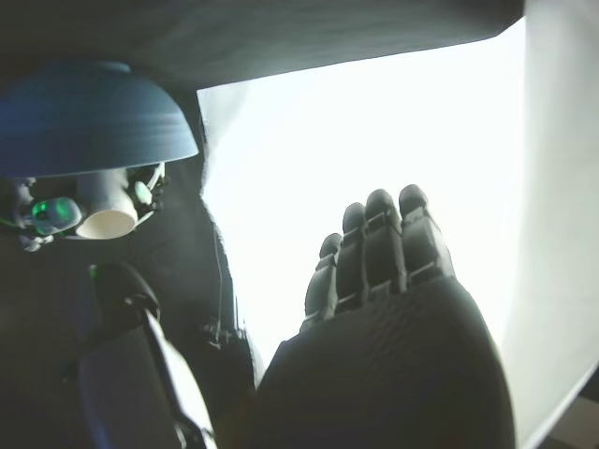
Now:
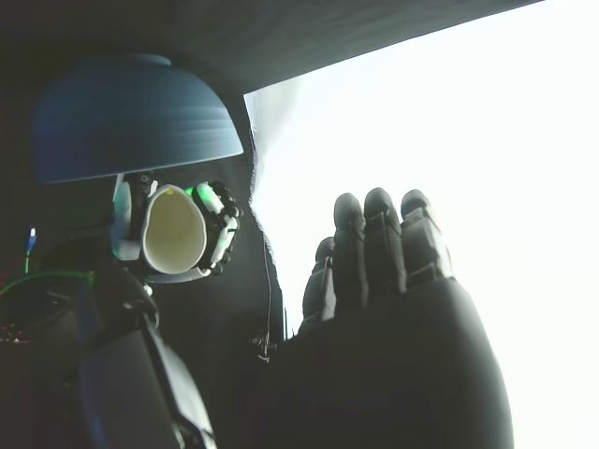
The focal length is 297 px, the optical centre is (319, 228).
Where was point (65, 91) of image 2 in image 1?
[32, 94]
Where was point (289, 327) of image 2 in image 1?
[240, 315]
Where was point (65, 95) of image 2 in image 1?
[32, 99]
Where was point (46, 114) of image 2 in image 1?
[12, 115]
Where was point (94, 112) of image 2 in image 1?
[62, 116]
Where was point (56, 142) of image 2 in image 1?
[25, 142]
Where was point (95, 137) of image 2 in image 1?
[65, 139]
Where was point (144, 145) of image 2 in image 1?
[111, 148]
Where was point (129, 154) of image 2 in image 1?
[98, 156]
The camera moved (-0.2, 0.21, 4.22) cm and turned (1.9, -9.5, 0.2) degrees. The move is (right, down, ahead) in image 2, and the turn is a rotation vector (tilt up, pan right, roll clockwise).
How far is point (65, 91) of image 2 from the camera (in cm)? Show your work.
In image 1: (32, 94)
Lens distortion: too large to triangulate
Depth by eye ~ 16.3 cm
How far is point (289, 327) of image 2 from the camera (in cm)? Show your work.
In image 1: (240, 315)
Lens distortion: small
With the camera's turn undone = (240, 315) rotated by (-1.9, 9.5, -0.2) degrees = (291, 323)
Shift in y = 323 - 327 = -4 px, too small to triangulate
Depth by eye ~ 58.8 cm
